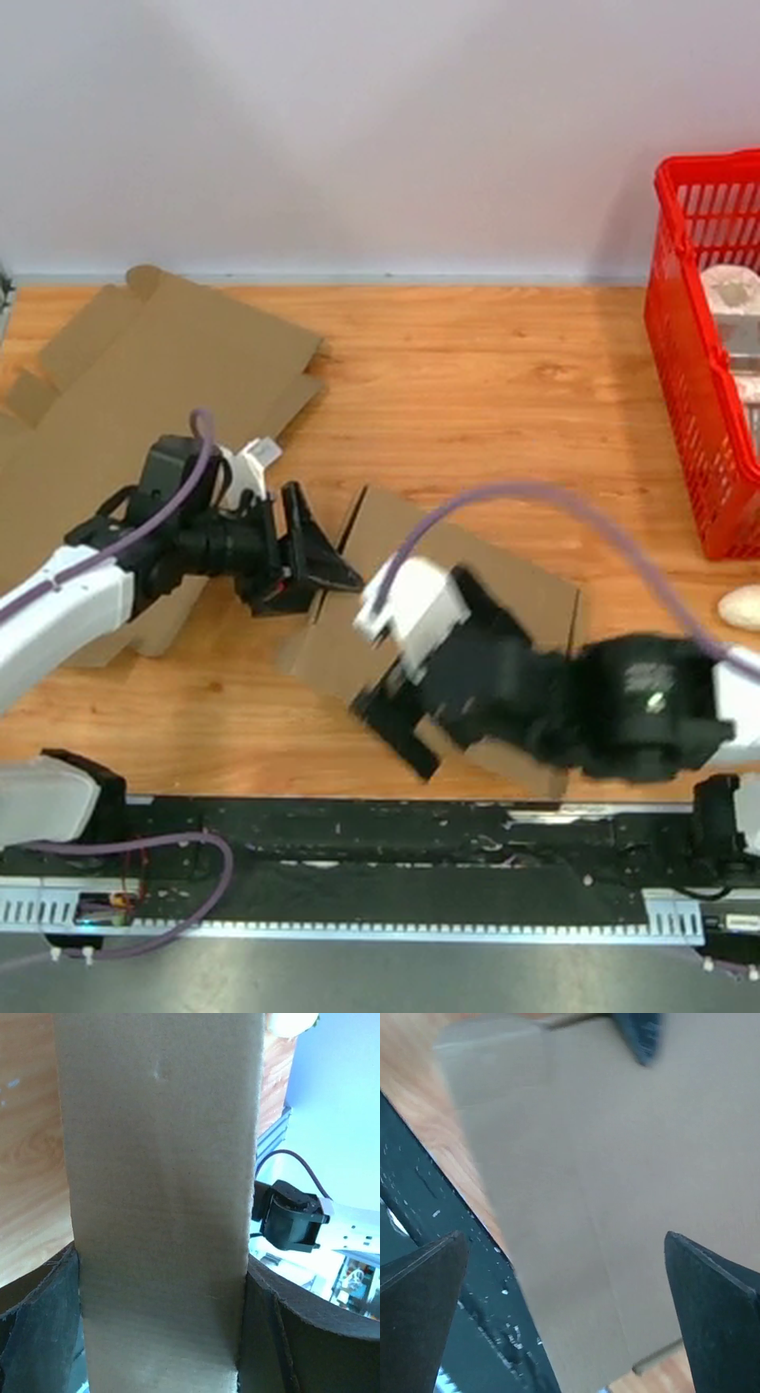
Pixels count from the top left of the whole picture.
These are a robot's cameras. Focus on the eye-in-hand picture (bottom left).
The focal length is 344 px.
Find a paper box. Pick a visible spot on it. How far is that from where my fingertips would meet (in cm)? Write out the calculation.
Where the fingertips would meet: pixel (155, 1246), depth ≈ 14.9 cm
Paper box: pixel (162, 1211), depth ≈ 10.8 cm
Forward = object depth − fingertip depth = 10.8 − 14.9 = -4.1 cm
Right of the fingertips ≈ 0.2 cm
Down from the fingertips ≈ -1.6 cm
Distance = √(forward² + right² + down²) = √((-4.1)² + 0.2² + (-1.6)²) = 4.4 cm
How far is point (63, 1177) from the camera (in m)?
0.26
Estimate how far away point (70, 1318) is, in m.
0.12
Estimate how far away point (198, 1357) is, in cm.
12.2
